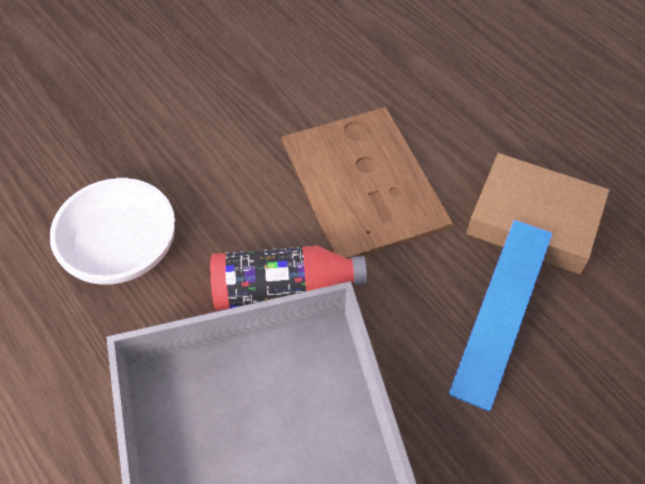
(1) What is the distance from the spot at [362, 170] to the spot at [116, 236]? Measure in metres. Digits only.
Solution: 0.29
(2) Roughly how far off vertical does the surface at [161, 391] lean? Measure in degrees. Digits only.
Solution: 90
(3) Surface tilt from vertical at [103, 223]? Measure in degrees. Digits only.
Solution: 90
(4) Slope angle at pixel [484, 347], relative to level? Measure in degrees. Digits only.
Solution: 9
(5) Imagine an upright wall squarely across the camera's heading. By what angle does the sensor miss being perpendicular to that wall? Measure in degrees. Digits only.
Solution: 33
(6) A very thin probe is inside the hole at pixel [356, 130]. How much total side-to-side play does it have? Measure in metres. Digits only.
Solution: 0.03
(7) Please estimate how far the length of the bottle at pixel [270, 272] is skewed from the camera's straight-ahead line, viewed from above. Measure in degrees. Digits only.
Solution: 85
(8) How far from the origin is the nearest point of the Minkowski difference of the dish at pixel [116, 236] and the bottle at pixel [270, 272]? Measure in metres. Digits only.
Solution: 0.05
